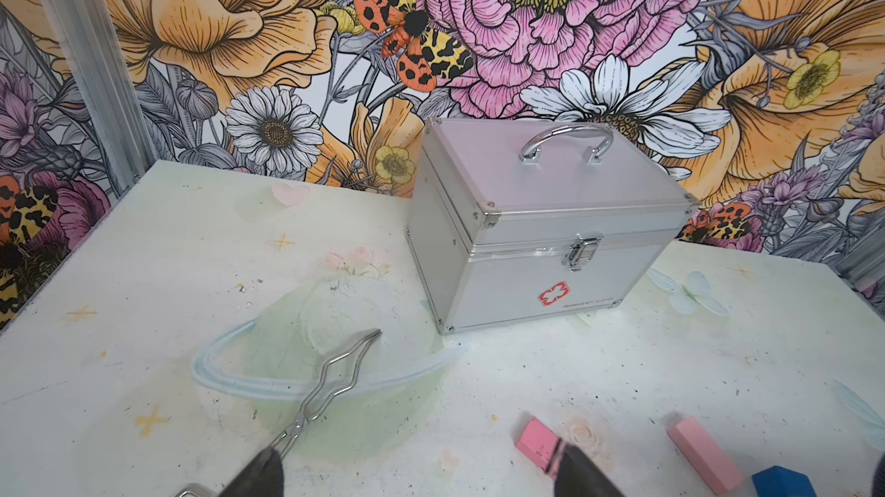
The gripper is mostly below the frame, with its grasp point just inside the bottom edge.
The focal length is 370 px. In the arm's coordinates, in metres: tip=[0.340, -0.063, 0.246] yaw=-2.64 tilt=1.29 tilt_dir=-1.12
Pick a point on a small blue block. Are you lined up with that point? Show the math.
Small blue block: at (783, 485)
Spot straight below the gripper: below the picture
Gap right in the picture ~ 0.368 m
Gap up in the picture ~ 0.079 m
Picture right, in the arm's axes = (cos(yaw), sin(yaw)) = (cos(-2.64), sin(-2.64)) = (-0.877, -0.481)
Picture up, in the arm's axes = (-sin(yaw), cos(yaw)) = (0.481, -0.877)
Move = gap right * picture right + gap up * picture up = 0.368 * (-0.877, -0.481) + 0.079 * (0.481, -0.877) = (-0.285, -0.246) m
Target = tip + move = (0.340, -0.063) + (-0.285, -0.246) = (0.055, -0.309) m
Length of the move = sqrt((-0.285)**2 + (-0.246)**2) = 0.376 m
Lined up (within 0.02 m)? 0.376 >= 0.02, so no
